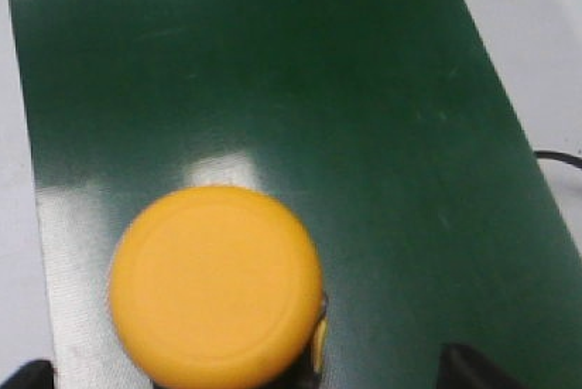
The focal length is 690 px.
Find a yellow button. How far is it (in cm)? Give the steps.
Position in the image: (215, 292)
Edge pixels: (109, 292), (322, 292)
Size in pixels = 322 - 109 = 213 px
Physical size ~ 3.9 cm
Depth = focal length * physical size / size in pixels = 690 * 3.9 / 213 = 12.6 cm
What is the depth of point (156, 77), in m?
0.227
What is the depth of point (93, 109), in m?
0.224
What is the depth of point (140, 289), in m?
0.124
